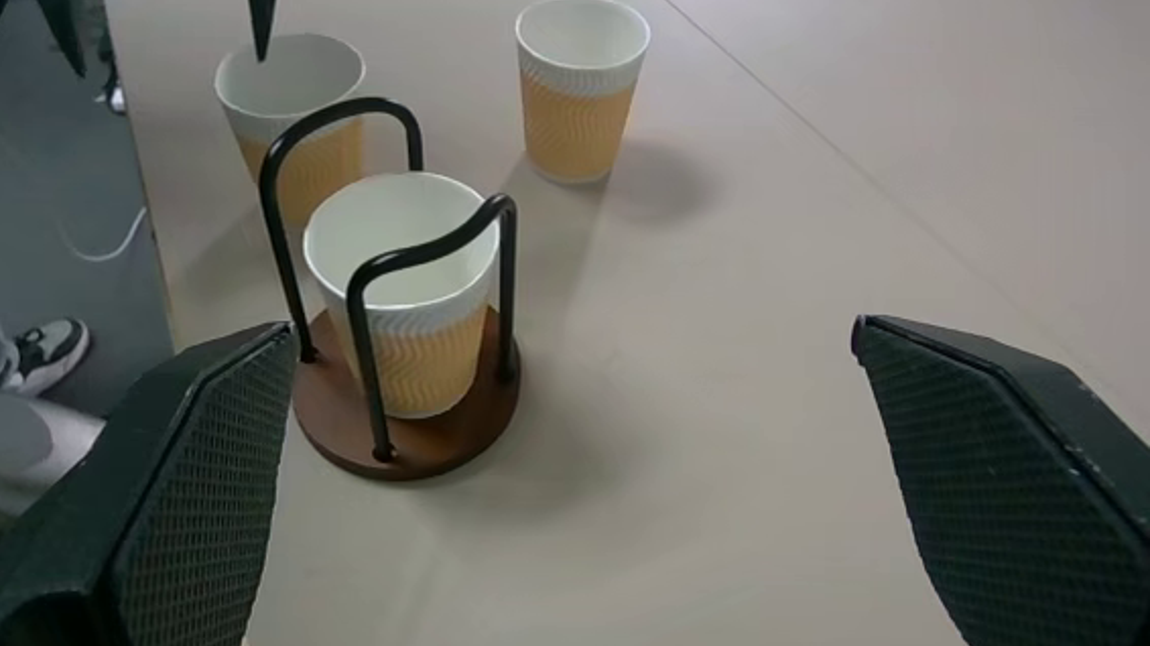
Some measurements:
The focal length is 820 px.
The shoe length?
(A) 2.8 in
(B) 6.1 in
B
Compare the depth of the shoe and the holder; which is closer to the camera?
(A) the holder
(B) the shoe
A
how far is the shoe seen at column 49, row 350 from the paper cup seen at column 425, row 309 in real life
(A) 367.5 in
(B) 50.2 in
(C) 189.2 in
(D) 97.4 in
B
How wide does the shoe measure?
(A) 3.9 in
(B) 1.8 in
A
